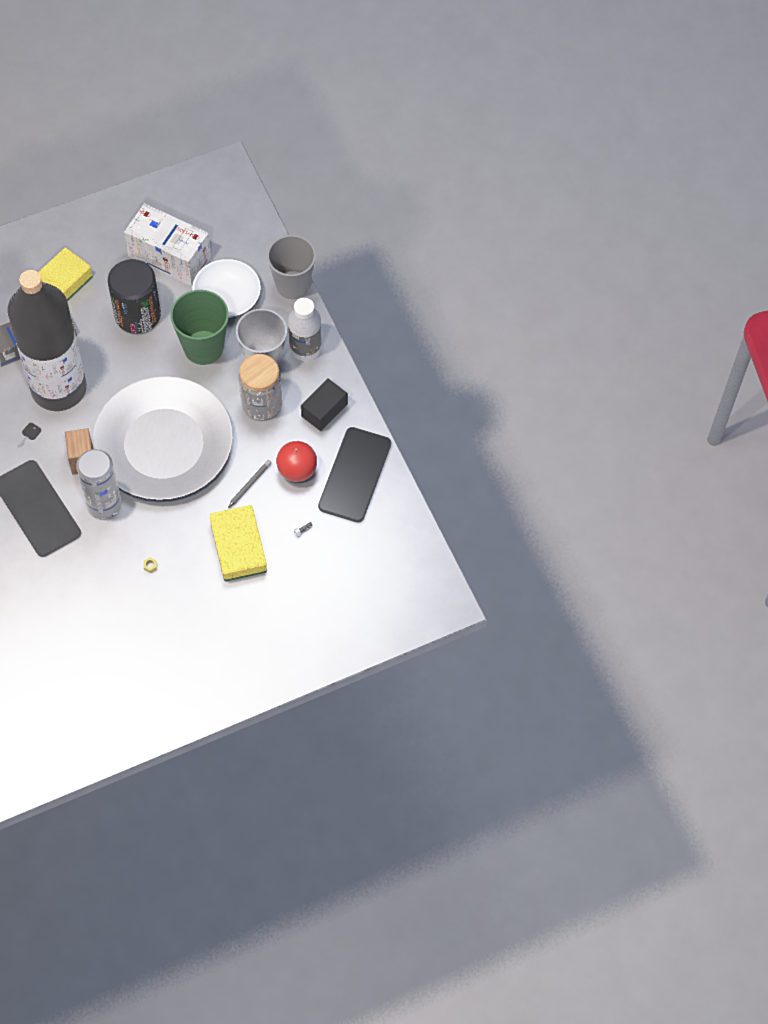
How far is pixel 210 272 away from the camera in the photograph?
124.99 inches

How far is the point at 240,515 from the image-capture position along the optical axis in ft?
9.743

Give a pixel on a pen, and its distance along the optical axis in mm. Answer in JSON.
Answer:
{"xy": [250, 483], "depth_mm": 3018}

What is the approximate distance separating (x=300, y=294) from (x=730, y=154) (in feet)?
5.435

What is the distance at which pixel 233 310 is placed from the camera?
3.156 metres

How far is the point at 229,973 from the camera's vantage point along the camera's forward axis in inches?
143.42

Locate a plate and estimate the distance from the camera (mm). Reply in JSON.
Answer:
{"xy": [164, 437], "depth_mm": 3055}

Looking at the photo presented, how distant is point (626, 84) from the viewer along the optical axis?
4.546m

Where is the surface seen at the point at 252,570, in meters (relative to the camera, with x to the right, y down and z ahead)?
(-0.195, 0.087, 2.943)

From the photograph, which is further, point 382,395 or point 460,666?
point 382,395

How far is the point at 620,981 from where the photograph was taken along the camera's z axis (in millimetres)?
3649

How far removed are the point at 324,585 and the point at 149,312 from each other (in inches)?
20.60

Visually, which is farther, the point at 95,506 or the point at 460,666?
the point at 460,666

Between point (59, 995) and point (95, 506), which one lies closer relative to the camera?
point (95, 506)

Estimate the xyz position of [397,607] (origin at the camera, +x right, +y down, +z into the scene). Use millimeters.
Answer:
(20, 142, 2942)

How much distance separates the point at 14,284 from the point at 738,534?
1.635 m

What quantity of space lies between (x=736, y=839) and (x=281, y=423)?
1324 mm

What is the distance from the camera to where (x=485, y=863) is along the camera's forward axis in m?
3.742

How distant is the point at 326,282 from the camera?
4.298 meters
